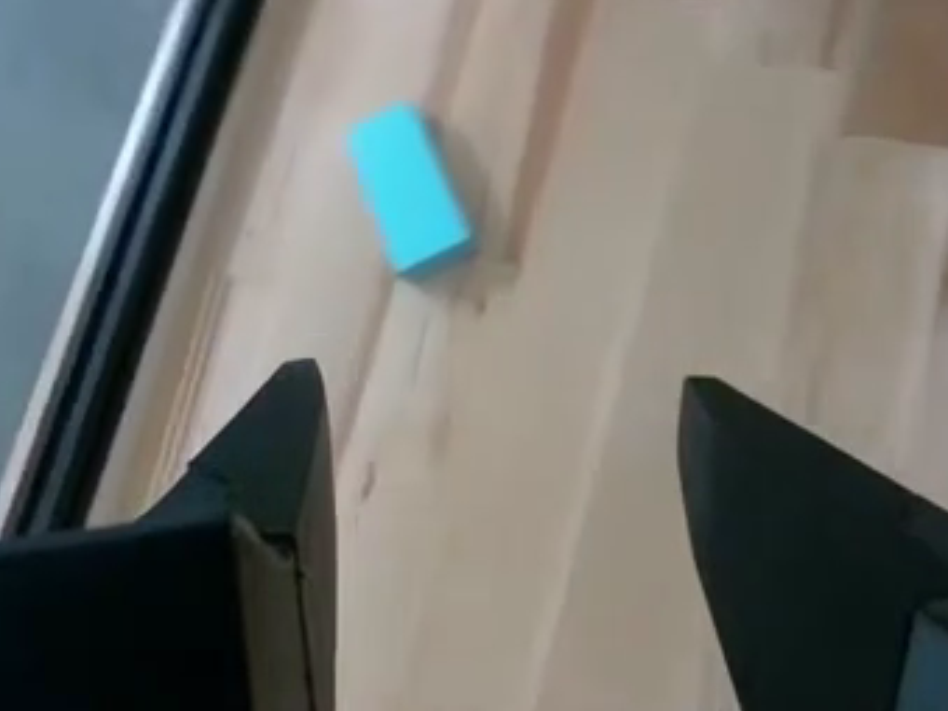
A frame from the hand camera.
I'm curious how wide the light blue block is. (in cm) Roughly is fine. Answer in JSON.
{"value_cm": 3}
